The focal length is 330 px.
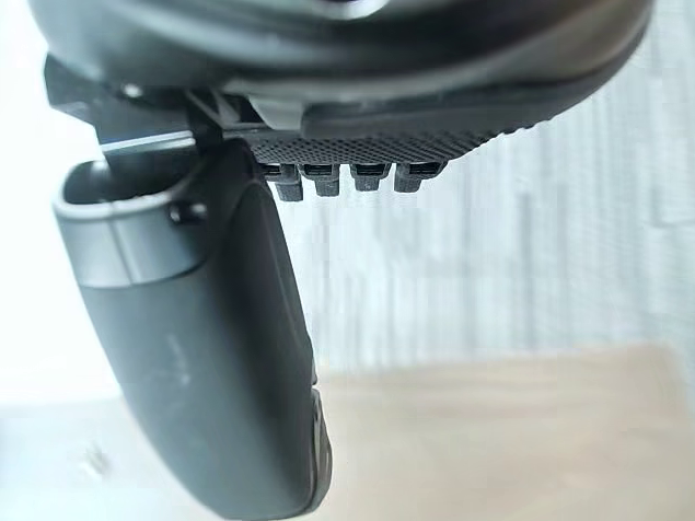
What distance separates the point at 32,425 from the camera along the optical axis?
130 millimetres

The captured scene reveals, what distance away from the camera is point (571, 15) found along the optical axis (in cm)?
4.1

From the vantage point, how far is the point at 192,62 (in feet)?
0.140

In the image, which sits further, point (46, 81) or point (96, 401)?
point (96, 401)

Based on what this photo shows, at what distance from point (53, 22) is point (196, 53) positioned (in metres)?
0.019

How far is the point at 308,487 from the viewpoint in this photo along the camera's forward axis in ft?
0.232

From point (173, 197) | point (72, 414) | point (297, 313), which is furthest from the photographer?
point (72, 414)

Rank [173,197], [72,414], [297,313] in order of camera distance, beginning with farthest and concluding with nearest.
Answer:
[72,414] > [297,313] > [173,197]

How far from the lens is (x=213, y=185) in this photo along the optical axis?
44 mm

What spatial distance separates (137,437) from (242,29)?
0.155m

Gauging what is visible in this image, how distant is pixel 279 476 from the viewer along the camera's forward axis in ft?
0.207

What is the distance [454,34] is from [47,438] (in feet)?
0.610

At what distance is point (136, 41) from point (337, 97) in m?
0.026

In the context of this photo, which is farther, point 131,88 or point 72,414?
point 72,414

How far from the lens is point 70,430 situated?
13.1 cm

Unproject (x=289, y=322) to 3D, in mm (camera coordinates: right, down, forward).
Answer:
(-11, 11, 61)

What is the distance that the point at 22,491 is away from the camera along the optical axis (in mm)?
120

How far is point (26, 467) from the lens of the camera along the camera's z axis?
0.123 metres

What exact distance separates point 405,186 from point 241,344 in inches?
3.65

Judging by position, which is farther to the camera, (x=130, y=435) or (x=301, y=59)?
(x=130, y=435)

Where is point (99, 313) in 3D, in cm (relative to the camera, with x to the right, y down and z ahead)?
(-3.2, 0.7, 4.3)

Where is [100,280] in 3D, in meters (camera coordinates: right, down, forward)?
(-0.030, 0.002, 0.041)
